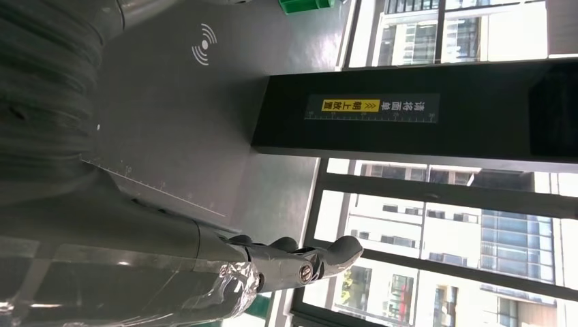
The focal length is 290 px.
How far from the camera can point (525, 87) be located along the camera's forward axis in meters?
0.38

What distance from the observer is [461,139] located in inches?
15.42

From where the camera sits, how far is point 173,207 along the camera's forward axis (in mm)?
369

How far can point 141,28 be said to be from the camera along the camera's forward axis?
1.016ft

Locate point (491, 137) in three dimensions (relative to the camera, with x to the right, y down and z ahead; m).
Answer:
(0.264, -0.039, 0.379)

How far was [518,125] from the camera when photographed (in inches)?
14.65

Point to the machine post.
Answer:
(402, 108)

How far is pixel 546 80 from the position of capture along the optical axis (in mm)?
376

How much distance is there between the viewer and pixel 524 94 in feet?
1.25

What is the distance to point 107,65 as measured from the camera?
27.8cm

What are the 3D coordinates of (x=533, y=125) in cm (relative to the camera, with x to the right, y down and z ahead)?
(30.8, -5.3, 36.6)
